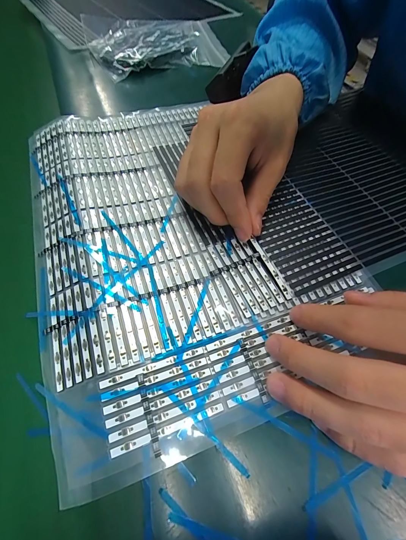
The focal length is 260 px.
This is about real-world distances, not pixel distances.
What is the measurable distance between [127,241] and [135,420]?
118mm

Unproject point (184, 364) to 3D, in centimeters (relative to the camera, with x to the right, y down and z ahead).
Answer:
(-1.1, 5.6, 15.2)

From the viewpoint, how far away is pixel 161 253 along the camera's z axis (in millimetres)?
192

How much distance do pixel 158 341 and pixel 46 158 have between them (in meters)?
0.20

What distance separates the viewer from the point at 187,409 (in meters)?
0.14

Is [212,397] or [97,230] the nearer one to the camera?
[212,397]

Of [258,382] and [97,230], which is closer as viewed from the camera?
[258,382]

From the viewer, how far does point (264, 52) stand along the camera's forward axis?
240 millimetres

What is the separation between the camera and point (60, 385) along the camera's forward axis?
14.8 centimetres

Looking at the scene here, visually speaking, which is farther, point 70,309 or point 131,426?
point 70,309

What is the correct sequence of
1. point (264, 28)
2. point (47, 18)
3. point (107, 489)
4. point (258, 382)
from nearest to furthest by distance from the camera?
point (107, 489) < point (258, 382) < point (264, 28) < point (47, 18)

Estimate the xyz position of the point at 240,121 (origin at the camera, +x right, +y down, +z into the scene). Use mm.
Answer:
(24, -94, 162)

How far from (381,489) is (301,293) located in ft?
0.36

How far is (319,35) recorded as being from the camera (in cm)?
27.0

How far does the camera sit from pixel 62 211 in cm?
20.3

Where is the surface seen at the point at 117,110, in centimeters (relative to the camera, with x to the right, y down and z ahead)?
(-9.6, -18.0, 29.1)

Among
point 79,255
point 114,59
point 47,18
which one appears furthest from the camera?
point 47,18

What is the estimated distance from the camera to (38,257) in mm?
195

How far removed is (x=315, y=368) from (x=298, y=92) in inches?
8.95

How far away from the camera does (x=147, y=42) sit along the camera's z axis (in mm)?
342

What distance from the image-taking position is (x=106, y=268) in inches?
6.98

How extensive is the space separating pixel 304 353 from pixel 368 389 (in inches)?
1.24

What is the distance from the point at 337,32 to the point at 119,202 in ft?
0.95
